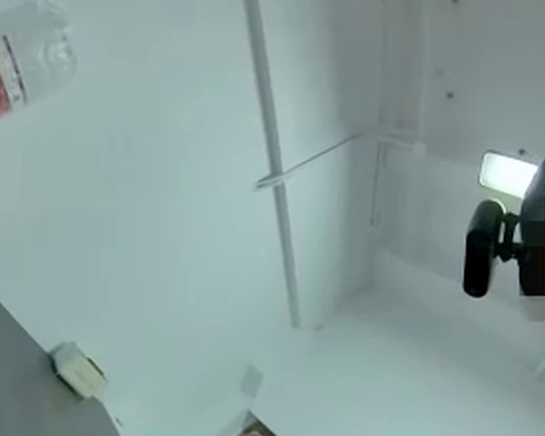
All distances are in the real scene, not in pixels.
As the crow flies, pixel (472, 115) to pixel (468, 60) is 0.36 m.
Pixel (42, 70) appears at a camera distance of 0.61 m.
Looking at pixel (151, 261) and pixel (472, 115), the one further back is pixel (472, 115).
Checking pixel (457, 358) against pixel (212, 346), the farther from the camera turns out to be pixel (457, 358).
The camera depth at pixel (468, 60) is 1.72 m.
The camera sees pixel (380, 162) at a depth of 2.27 m.
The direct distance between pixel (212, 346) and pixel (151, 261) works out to 0.70 m.
